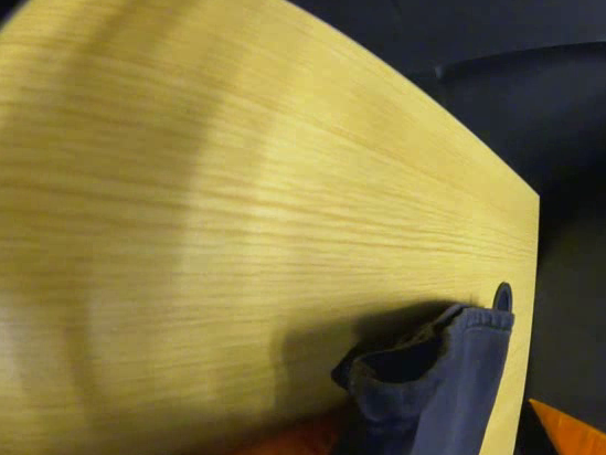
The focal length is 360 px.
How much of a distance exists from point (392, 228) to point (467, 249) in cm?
9.0

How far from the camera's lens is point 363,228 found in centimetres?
15.7

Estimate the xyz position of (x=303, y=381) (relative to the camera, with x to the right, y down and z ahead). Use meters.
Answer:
(-0.004, 0.068, 0.131)

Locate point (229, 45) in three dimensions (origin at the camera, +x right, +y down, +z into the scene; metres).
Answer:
(-0.034, -0.072, 0.110)

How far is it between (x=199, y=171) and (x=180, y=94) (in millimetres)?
29

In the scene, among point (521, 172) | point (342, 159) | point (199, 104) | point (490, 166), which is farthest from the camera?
point (521, 172)

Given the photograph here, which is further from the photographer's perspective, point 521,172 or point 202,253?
point 521,172

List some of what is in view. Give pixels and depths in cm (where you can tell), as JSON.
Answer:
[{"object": "table", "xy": [190, 197], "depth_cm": 10.8}, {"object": "cuff", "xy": [411, 368]}]

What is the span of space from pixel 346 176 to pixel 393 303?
0.076 m

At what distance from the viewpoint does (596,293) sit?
272 mm

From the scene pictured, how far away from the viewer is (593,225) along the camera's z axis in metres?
0.287

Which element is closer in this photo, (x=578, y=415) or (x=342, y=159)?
(x=342, y=159)

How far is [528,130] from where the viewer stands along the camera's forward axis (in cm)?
36.9

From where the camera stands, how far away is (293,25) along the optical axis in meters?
0.126

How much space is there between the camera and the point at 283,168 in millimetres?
130

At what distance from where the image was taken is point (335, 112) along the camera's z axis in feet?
0.472

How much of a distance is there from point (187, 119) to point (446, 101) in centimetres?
46.5

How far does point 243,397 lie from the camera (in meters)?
0.112
